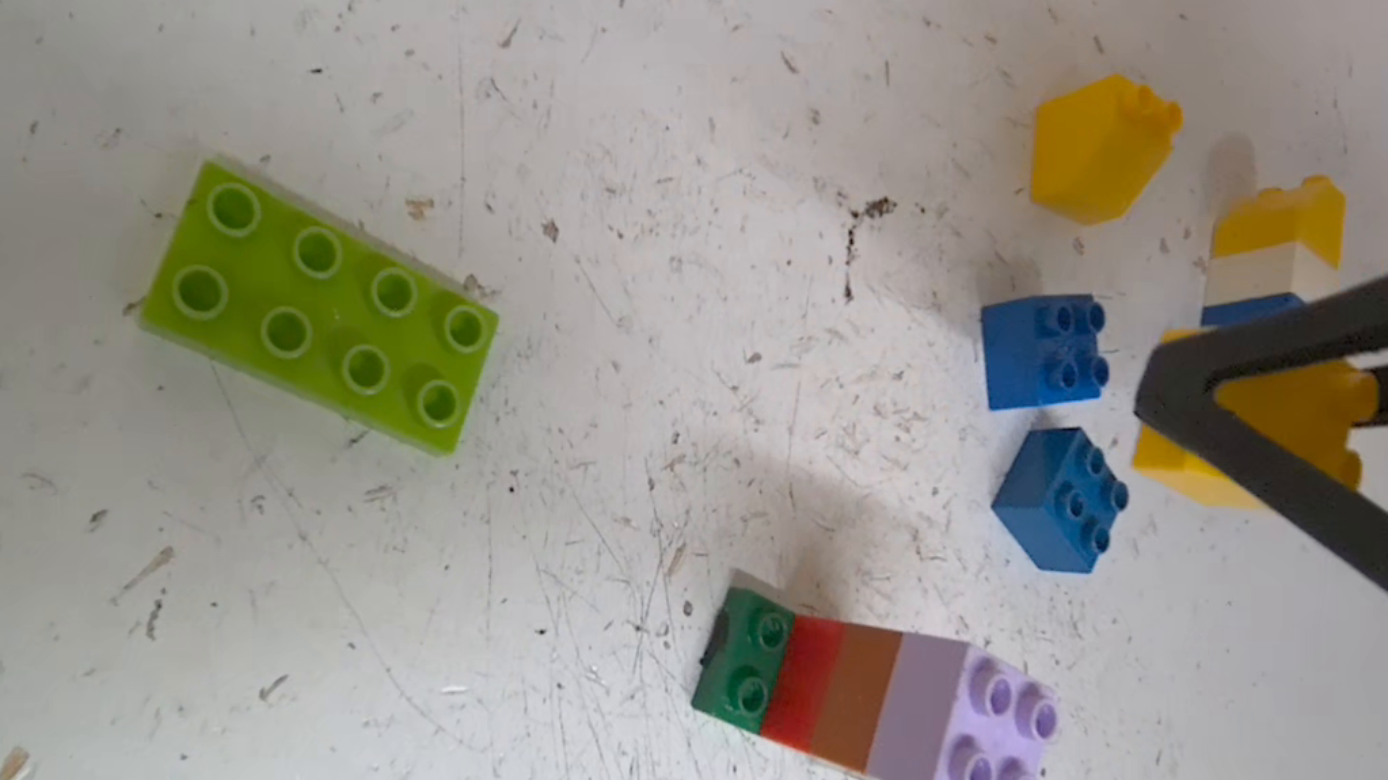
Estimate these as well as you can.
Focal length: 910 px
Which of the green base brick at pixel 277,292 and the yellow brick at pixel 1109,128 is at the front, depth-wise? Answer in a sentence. Between the green base brick at pixel 277,292 and the yellow brick at pixel 1109,128, the one that comes first in depth is the green base brick.
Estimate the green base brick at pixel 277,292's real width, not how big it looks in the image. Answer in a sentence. The green base brick at pixel 277,292 is approximately 3.2 cm in width.
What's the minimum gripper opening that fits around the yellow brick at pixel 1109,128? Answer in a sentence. In reality, the yellow brick at pixel 1109,128 is 4.2 cm wide.
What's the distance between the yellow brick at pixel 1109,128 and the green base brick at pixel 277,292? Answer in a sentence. Between the yellow brick at pixel 1109,128 and the green base brick at pixel 277,292, the distance is 25.3 cm.
